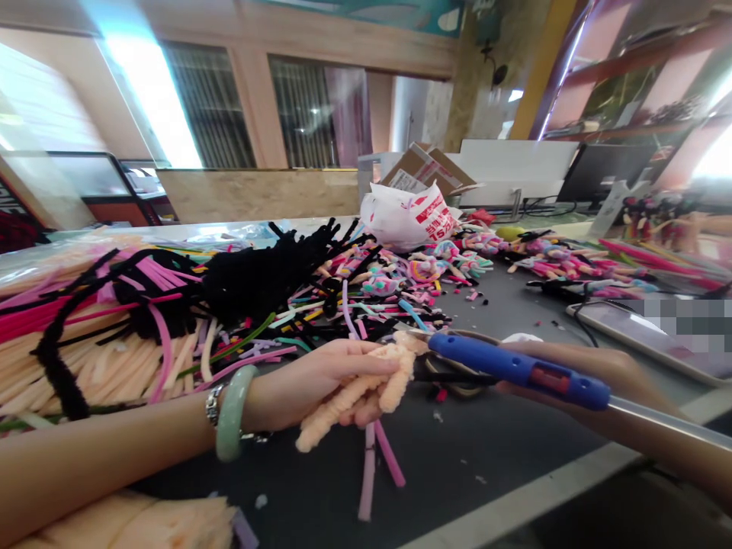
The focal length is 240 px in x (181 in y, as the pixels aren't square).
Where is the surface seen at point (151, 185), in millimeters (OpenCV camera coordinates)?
(-2477, -1373, 2787)

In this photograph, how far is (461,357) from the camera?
0.170 meters

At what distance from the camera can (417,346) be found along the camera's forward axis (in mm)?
205

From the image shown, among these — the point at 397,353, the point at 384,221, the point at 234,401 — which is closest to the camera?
the point at 234,401

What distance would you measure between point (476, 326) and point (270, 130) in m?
2.371

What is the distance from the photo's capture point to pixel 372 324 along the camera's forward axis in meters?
0.334

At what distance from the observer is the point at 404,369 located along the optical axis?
187mm

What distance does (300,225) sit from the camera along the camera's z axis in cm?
85.0

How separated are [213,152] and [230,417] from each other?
2589 mm

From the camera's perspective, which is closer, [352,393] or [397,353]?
[352,393]

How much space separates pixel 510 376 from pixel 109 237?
73.1 cm

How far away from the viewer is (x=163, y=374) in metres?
0.238

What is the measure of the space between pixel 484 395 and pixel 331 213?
8.057ft

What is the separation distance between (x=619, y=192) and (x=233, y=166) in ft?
8.394

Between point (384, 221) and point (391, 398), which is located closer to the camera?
point (391, 398)

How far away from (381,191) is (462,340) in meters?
0.462

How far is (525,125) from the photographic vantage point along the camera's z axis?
1.735 metres

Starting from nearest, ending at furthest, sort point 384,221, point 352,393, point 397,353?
point 352,393 → point 397,353 → point 384,221

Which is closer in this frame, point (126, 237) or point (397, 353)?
point (397, 353)

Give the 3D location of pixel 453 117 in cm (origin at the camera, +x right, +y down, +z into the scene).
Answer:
(77.6, -184.3, 212.5)

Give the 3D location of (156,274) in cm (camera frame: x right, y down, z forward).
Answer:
(-33.3, -0.1, 38.1)

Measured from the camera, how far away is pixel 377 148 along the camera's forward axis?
3.614 meters

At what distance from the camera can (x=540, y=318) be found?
0.361 metres
